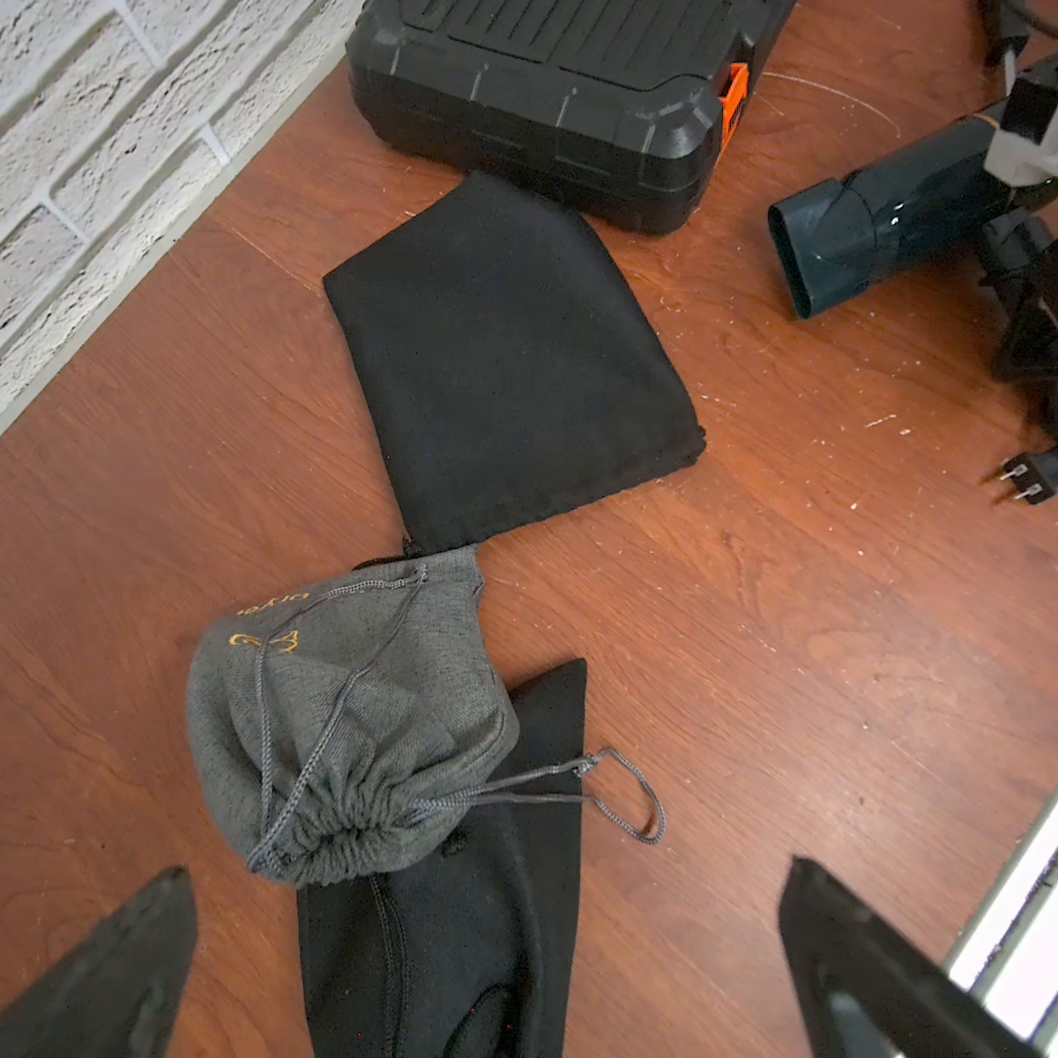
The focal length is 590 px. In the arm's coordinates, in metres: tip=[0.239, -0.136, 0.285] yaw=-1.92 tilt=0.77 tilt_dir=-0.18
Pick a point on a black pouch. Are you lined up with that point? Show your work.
Black pouch: at (456, 935)
Spot straight below the gripper: (568, 778)
Gap right in the image ≈ -0.054 m
Gap up in the image ≈ -0.063 m
Image right, in the arm's axes = (cos(yaw), sin(yaw)) = (cos(-1.92), sin(-1.92)) = (-0.342, -0.940)
Image up, in the arm's axes = (-sin(yaw), cos(yaw)) = (0.940, -0.342)
Move = gap right × image right + gap up × image up = -0.054 × (-0.342, -0.940) + (-0.063) × (0.940, -0.342) = (-0.041, 0.072) m
New position = tip + move = (0.239, -0.136) + (-0.041, 0.072) = (0.198, -0.064) m
Distance to move = √((-0.041)² + 0.072²) = 0.083 m
Lined up (within 0.02 m)? 0.083 ≥ 0.02, so no
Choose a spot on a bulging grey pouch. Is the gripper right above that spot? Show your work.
Bulging grey pouch: at (346, 724)
Spot straight below the gripper: (568, 778)
Gap right in the image ≈ -0.080 m
Gap up in the image ≈ 0.025 m
Image right, in the arm's axes = (cos(yaw), sin(yaw)) = (cos(-1.92), sin(-1.92)) = (-0.342, -0.940)
Image up, in the arm's axes = (-sin(yaw), cos(yaw)) = (0.940, -0.342)
Move = gap right × image right + gap up × image up = -0.080 × (-0.342, -0.940) + 0.025 × (0.940, -0.342) = (0.051, 0.067) m
New position = tip + move = (0.239, -0.136) + (0.051, 0.067) = (0.290, -0.069) m
Distance to move = √(0.051² + 0.067²) = 0.084 m
Lined up (within 0.02 m)? 0.084 ≥ 0.02, so no
